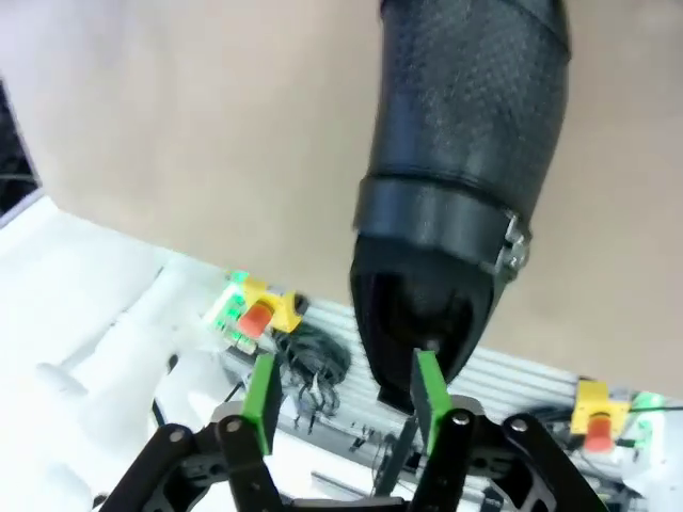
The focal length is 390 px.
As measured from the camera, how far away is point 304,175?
0.259m

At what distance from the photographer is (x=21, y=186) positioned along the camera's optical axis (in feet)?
6.757

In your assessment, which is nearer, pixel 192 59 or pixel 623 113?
pixel 623 113

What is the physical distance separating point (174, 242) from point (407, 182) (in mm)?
325

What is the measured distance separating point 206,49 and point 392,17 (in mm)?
150

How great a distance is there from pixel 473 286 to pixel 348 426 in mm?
751

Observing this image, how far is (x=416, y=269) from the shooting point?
13.9 centimetres

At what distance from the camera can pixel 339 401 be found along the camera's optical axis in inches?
29.32

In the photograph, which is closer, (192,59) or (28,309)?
(192,59)

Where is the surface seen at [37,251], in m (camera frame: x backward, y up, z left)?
(-1.195, 0.048, 1.198)

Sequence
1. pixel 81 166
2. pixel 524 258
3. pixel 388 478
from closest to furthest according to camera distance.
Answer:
pixel 524 258
pixel 81 166
pixel 388 478

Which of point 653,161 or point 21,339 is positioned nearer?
point 653,161

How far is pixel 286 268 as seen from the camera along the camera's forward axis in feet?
1.086

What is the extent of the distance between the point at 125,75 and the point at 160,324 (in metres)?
0.372

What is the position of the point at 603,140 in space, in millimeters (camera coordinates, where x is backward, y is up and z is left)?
(-159, 63, -134)

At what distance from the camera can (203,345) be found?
59.0 cm

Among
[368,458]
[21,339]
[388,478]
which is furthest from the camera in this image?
[21,339]

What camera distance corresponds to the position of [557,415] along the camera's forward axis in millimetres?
492

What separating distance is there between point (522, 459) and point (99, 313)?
1.783 metres

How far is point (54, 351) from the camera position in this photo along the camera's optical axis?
4.223 feet

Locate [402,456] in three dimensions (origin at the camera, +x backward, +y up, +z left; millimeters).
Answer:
(-553, -303, -97)

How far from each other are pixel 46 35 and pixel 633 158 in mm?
508

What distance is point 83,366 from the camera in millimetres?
462
